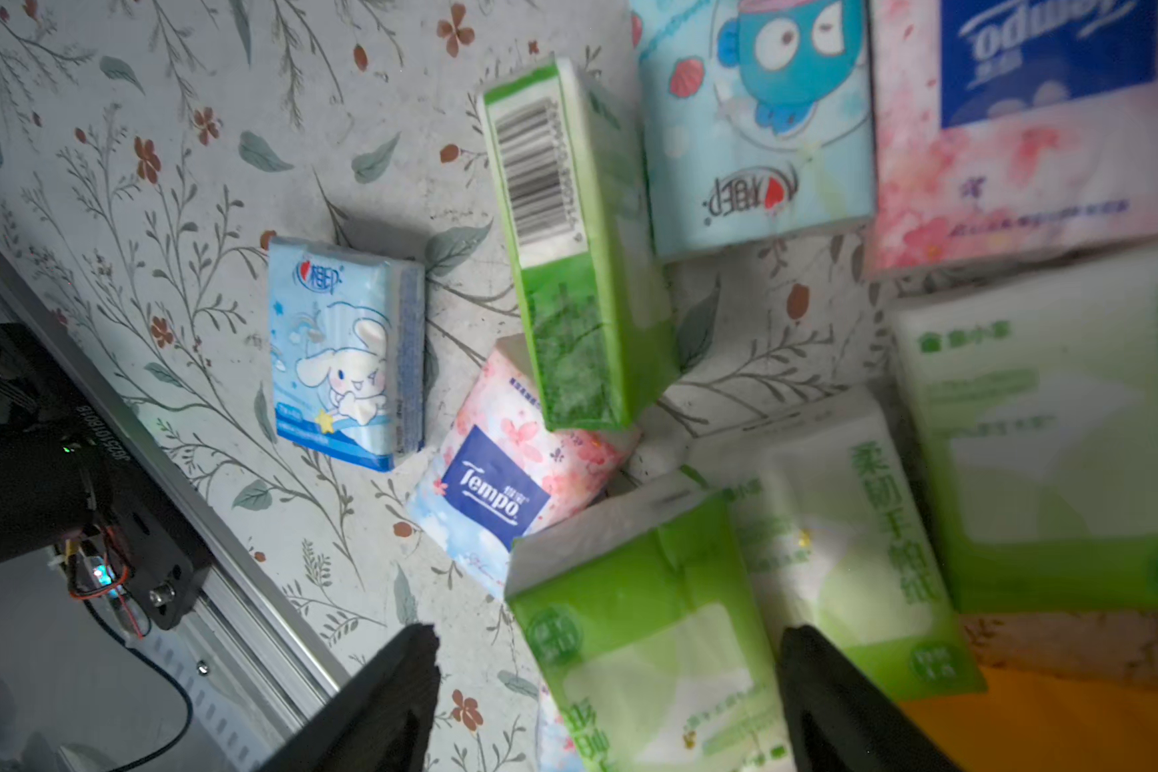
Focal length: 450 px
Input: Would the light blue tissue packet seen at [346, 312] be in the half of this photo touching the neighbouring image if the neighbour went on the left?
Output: yes
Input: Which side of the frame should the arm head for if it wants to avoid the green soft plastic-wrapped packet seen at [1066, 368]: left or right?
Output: left
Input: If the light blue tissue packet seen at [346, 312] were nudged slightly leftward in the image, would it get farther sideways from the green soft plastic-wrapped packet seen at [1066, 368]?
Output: yes
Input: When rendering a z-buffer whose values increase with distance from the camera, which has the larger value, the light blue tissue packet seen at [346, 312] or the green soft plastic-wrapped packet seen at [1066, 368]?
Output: the light blue tissue packet
